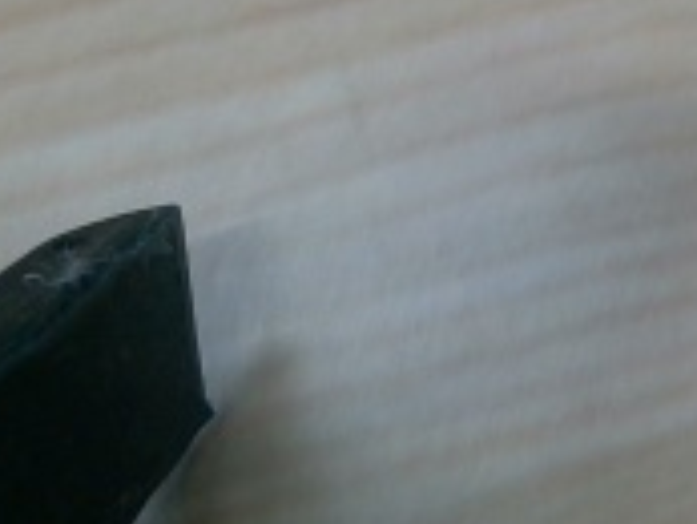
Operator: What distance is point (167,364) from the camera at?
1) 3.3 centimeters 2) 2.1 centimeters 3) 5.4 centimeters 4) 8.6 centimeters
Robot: 4
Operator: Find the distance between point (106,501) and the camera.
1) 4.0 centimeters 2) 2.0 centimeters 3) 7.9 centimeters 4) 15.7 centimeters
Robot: 3
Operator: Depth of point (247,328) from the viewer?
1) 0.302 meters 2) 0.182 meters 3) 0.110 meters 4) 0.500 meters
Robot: 3
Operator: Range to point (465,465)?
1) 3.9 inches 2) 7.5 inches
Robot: 1
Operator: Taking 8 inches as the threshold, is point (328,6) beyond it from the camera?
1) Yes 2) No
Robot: 2
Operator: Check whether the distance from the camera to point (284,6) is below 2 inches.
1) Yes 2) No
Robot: 2
